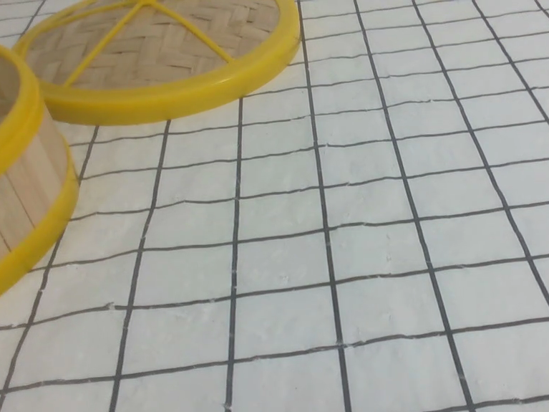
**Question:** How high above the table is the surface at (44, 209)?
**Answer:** It's 1.8cm up.

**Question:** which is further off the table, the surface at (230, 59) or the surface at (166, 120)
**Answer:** The surface at (230, 59) is higher.

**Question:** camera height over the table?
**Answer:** The camera is at 21.7cm.

